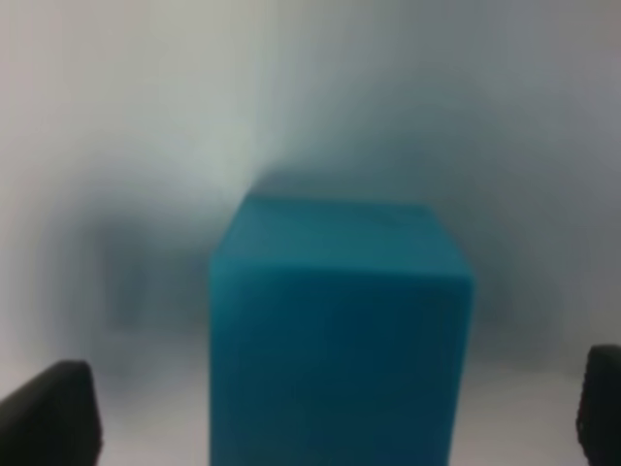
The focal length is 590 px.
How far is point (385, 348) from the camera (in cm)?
9.7
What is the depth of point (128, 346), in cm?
14.2
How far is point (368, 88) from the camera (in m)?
0.126
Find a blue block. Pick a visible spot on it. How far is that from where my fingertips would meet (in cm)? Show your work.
Where the fingertips would meet: at (324, 381), depth ≈ 12.0 cm
Blue block: at (342, 300), depth ≈ 9.5 cm
Ahead = object depth - fingertip depth = 9.5 - 12.0 = -2.5 cm
Right of the fingertips ≈ 0.2 cm
Down from the fingertips ≈ -1.9 cm
Straight-line distance = √(ahead² + right² + down²) = √((-2.5)² + 0.2² + (-1.9)²) = 3.1 cm
